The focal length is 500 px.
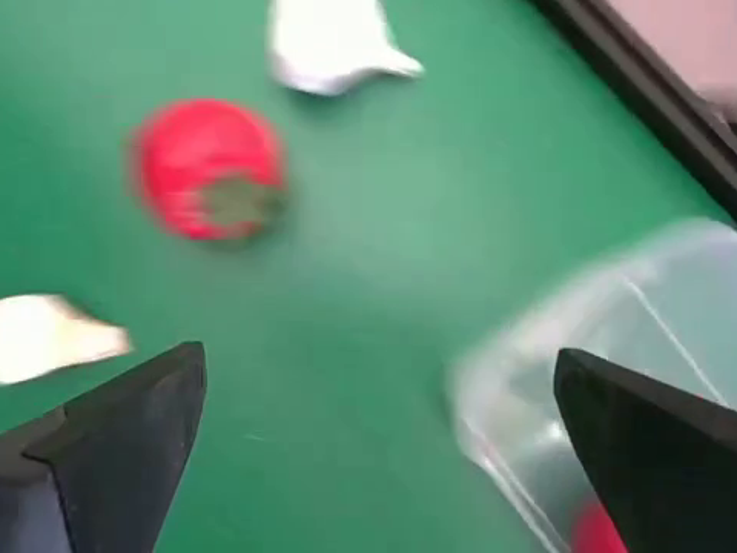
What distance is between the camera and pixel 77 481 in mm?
59

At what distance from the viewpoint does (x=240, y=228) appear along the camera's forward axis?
0.773ft

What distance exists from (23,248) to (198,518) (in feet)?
0.593

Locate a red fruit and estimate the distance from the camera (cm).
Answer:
(211, 166), 21.1 cm

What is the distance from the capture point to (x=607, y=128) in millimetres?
285

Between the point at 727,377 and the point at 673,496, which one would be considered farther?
the point at 727,377

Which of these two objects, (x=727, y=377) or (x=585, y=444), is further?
(x=727, y=377)

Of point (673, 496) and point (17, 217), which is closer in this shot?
point (673, 496)

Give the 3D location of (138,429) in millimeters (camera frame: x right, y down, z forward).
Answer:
(-35, 23, 74)

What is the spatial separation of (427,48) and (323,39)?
0.078 metres

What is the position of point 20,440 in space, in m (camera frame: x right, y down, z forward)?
(-0.044, 0.021, 0.060)

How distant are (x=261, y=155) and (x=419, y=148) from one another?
97mm

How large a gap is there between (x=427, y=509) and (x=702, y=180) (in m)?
0.237

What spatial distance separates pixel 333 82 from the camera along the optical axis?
0.253m

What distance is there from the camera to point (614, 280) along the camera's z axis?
0.928ft

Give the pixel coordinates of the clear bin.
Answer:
[645, 369]

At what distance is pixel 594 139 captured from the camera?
0.935ft

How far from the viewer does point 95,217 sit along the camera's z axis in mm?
270

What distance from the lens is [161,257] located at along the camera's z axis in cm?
27.1
